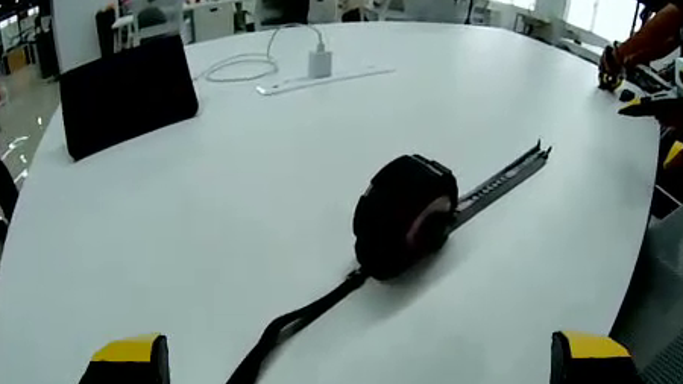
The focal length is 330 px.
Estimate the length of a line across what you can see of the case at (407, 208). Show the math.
Physical span ≈ 9.7 cm
Endpoints: (373, 277), (432, 160)
Apparent span = √((432 − 373)² + (277 − 160)²) = 131 px
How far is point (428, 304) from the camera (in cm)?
23.5
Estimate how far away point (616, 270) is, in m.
0.264
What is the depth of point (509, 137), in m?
0.475
